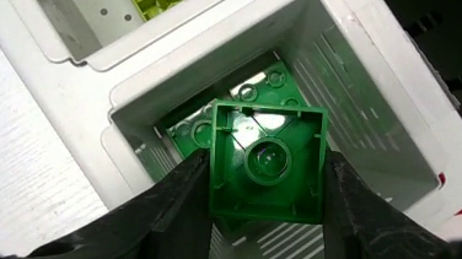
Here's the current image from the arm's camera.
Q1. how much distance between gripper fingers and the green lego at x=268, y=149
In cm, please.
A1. Distance from the claw tips to the green lego at x=268, y=149 is estimated at 0.7 cm.

